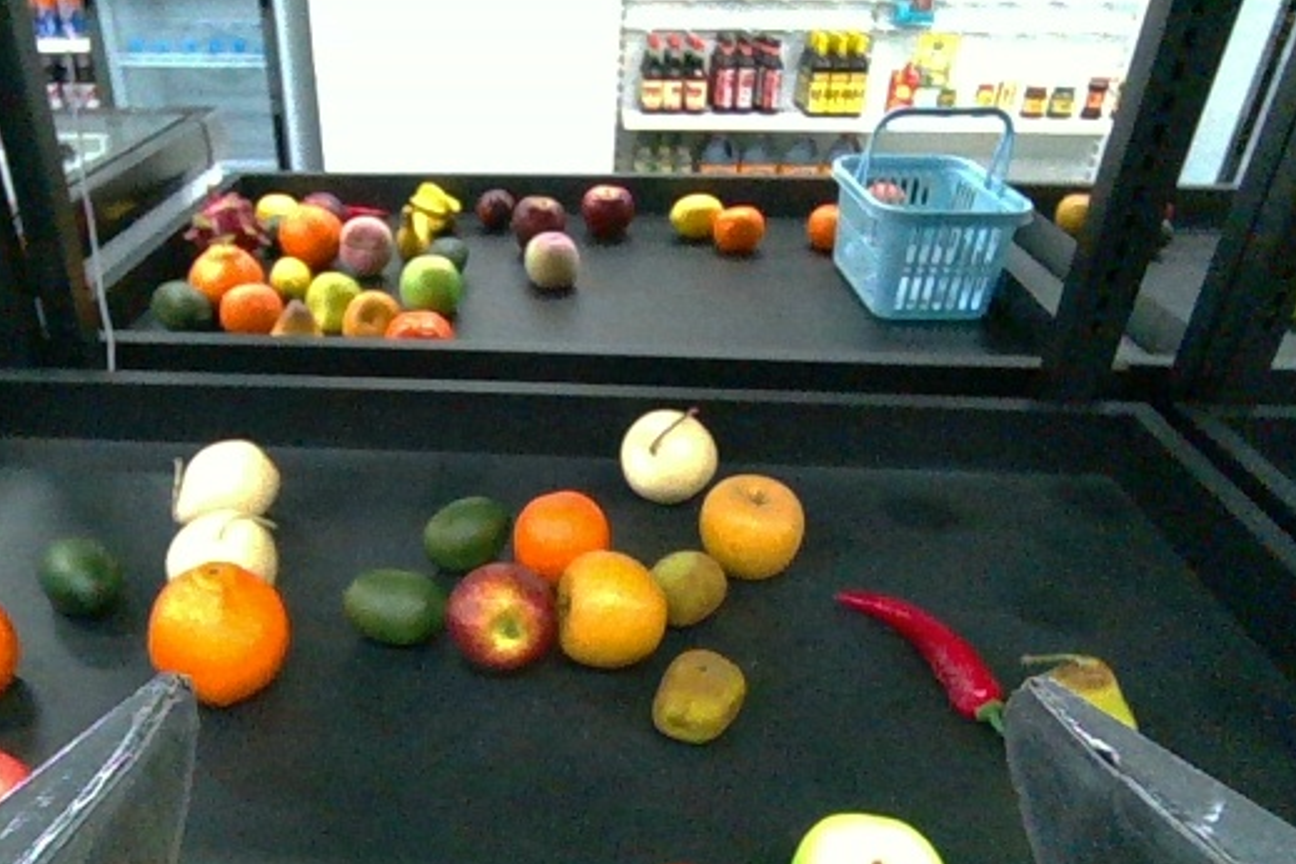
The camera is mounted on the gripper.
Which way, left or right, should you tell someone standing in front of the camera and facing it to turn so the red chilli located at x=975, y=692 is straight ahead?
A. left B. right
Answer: A
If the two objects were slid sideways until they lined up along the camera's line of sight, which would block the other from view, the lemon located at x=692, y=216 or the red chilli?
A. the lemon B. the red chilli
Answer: B
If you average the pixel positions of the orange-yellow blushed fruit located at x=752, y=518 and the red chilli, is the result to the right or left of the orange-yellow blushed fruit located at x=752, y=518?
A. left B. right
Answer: B
